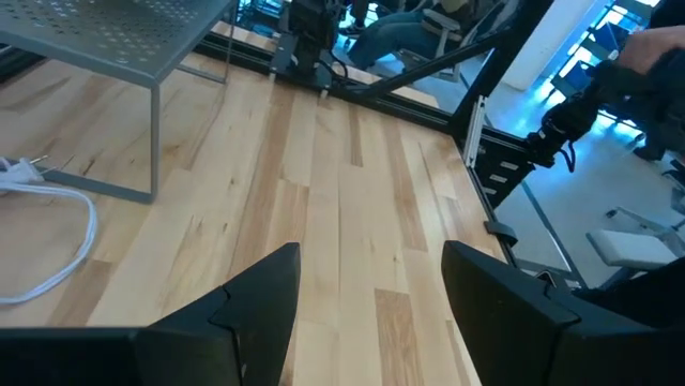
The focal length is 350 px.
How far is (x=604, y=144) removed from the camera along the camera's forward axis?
414.9cm

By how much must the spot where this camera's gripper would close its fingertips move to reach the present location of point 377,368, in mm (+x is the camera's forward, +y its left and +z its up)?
(232, -22, -151)

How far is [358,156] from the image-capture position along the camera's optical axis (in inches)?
23.57

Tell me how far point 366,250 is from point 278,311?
0.374m

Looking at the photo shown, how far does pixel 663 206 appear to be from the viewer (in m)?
3.328

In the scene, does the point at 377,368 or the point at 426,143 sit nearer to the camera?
the point at 377,368

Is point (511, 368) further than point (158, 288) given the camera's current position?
No

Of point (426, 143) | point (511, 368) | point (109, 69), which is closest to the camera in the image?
point (511, 368)

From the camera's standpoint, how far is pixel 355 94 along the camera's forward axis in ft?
2.389

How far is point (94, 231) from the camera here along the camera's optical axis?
1.080 ft

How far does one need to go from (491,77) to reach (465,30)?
1683 millimetres

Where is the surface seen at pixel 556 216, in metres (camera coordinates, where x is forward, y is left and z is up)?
(2.507, -1.539, -0.143)

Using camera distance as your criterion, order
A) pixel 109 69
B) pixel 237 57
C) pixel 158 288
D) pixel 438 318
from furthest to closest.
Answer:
pixel 237 57 → pixel 438 318 → pixel 158 288 → pixel 109 69

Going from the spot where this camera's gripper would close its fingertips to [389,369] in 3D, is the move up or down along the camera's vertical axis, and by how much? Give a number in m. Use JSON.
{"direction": "down", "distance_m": 0.153}

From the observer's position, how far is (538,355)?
0.063 metres

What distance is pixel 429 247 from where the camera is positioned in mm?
497

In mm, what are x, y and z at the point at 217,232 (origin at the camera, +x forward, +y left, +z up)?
(389, 143, -40)

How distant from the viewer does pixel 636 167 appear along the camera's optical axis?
3.935 meters

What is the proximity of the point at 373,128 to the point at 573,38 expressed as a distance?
13.777 ft

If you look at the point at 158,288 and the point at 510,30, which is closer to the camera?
the point at 158,288

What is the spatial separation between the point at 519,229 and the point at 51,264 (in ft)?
7.701

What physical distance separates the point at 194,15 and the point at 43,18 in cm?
15.1

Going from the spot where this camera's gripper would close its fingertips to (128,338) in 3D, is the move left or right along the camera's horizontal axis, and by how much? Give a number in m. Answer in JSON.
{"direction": "left", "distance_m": 0.032}

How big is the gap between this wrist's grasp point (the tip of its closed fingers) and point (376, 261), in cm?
34.0

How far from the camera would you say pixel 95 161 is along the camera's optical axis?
39.8cm

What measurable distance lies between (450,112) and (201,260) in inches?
26.00

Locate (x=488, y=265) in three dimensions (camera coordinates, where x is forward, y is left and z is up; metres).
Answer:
(0.086, -0.036, -0.017)
